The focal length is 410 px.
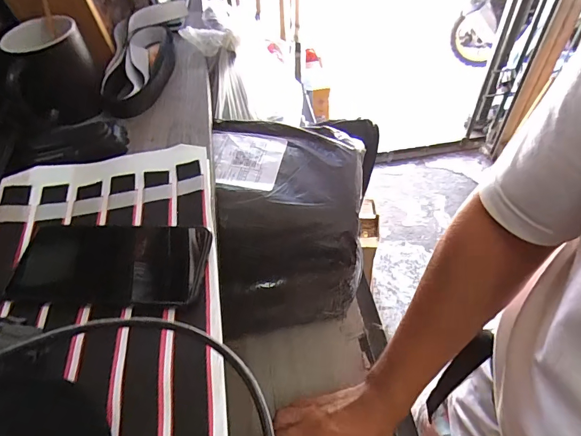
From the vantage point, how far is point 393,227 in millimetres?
1744

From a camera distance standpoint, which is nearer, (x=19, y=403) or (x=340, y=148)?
(x=19, y=403)

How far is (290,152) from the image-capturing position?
0.503 metres

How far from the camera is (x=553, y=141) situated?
0.290 metres

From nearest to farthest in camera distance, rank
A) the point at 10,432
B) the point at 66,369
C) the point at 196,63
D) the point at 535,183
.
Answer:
the point at 10,432 → the point at 66,369 → the point at 535,183 → the point at 196,63

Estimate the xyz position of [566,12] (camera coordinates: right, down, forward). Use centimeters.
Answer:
(93.6, -69.6, 137.2)

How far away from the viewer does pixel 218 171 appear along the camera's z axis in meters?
0.474

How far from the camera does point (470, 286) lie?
38.2 cm

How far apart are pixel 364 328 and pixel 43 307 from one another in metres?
0.438

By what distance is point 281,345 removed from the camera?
1.923 ft

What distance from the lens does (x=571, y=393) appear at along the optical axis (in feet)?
0.877

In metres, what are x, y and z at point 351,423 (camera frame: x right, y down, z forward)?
(0.067, 0.225, 0.444)

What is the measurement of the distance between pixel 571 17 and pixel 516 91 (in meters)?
0.336

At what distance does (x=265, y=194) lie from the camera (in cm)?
44.9

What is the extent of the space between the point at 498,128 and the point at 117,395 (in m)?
1.980

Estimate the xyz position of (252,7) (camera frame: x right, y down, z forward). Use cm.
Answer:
(-12.1, -66.8, 128.7)

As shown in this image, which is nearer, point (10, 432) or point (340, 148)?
point (10, 432)

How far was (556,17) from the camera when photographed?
4.530ft

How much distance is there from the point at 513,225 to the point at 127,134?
0.420 m

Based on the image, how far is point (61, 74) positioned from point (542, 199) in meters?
0.515

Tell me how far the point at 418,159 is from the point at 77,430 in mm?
1920

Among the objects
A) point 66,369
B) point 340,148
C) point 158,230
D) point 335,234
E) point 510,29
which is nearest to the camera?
point 66,369

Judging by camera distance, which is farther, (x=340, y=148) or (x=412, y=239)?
(x=412, y=239)
